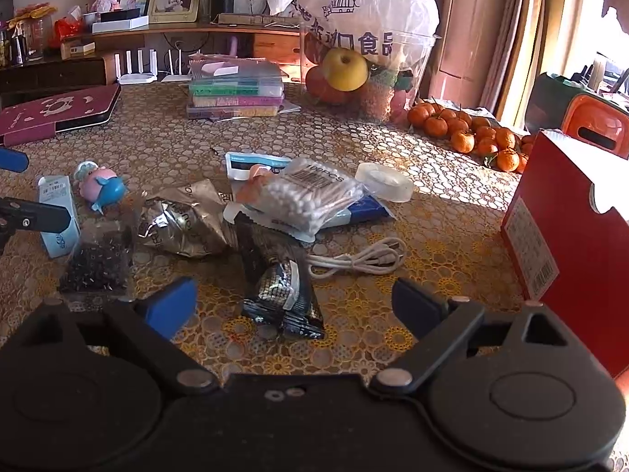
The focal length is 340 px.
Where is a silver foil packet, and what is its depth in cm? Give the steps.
Location: (180, 220)
Edge pixels: (176, 187), (191, 257)
Size in the image = sqrt((191 - 176)^2 + (257 - 187)^2) = 72 px
Physical size ≈ 5.1 cm
Distance = focal length * physical size / size in the image = 340 * 5.1 / 72 = 24.1 cm
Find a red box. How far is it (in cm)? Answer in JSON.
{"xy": [584, 224], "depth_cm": 15.9}
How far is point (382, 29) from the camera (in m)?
0.39
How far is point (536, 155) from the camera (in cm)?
23.2
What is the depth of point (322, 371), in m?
0.17
